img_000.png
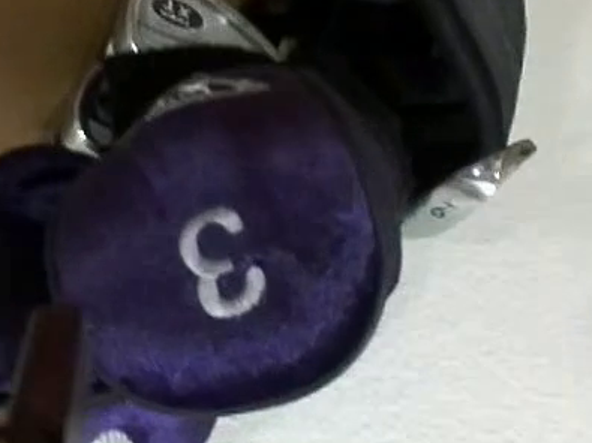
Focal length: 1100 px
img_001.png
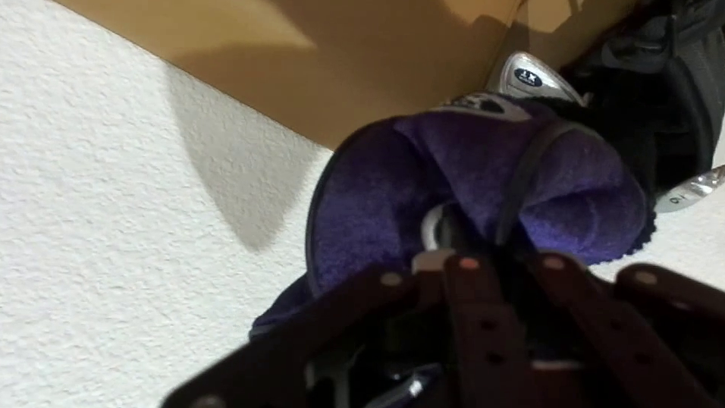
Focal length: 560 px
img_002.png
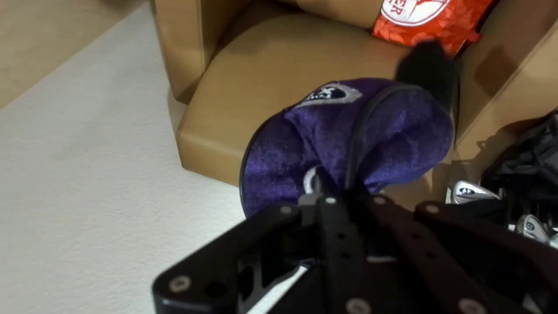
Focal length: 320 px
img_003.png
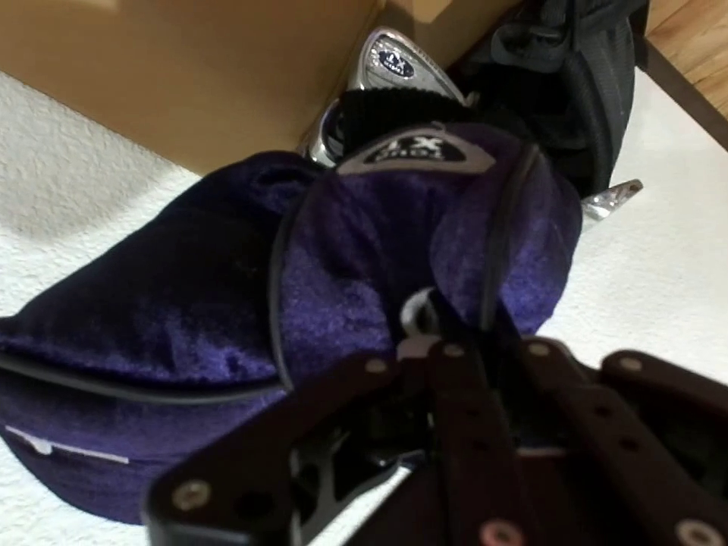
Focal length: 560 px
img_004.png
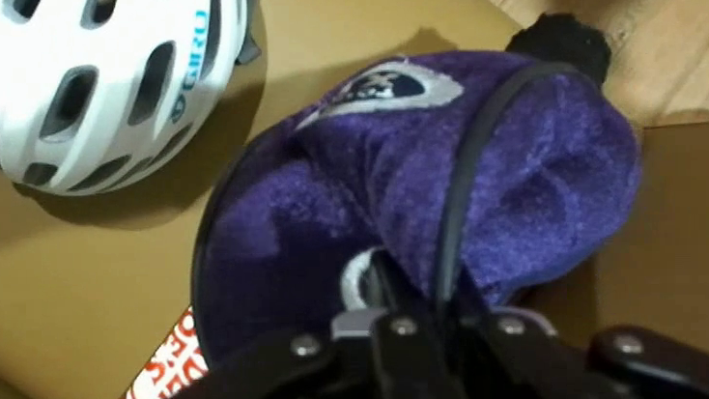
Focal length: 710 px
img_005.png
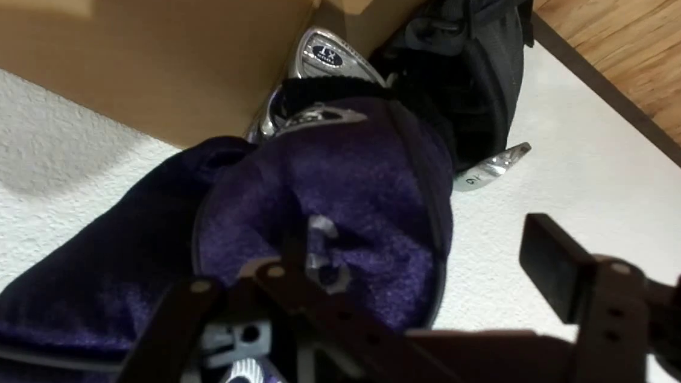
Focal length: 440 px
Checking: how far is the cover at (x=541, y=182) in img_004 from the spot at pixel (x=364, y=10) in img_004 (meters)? 0.435 m
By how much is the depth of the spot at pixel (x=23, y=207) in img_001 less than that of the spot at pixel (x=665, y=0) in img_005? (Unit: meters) 0.662 m
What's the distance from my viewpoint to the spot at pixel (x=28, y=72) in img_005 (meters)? 0.371 m
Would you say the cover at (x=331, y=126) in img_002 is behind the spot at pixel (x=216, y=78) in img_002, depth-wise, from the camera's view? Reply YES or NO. NO
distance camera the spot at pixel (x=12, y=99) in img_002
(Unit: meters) 0.840 m
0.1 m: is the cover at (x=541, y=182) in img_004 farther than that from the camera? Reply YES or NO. YES
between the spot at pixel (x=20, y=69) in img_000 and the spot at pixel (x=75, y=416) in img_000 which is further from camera the spot at pixel (x=20, y=69) in img_000
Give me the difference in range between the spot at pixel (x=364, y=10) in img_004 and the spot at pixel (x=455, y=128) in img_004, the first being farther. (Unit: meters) 0.419 m
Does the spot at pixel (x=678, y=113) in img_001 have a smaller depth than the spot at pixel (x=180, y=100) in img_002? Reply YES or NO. YES
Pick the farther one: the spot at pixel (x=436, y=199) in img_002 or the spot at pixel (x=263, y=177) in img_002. the spot at pixel (x=436, y=199) in img_002
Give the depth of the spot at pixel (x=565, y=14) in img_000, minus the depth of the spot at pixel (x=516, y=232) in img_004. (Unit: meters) 1.129 m
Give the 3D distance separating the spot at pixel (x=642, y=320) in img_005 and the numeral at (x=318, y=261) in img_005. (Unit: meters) 0.092 m
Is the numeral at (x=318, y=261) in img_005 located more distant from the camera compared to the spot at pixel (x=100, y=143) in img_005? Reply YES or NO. NO
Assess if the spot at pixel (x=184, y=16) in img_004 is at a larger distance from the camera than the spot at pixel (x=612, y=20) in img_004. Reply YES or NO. NO
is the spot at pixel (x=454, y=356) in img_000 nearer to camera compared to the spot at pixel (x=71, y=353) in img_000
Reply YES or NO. NO
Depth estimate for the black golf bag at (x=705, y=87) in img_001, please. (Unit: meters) 0.527 m
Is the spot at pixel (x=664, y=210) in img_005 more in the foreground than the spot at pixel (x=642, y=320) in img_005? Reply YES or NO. NO
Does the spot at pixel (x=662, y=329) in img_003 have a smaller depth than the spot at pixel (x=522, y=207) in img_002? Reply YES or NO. NO
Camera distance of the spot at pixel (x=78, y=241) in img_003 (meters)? 0.384 m
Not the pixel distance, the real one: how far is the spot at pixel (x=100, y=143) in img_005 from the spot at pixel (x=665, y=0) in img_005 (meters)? 1.293 m
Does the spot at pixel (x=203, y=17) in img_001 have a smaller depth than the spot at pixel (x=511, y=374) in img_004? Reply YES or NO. NO
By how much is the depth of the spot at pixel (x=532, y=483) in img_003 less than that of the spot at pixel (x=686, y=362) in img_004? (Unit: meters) 0.031 m
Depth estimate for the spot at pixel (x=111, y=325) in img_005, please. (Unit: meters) 0.177 m
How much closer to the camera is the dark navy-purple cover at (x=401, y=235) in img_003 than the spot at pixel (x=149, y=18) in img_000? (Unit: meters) 0.324 m
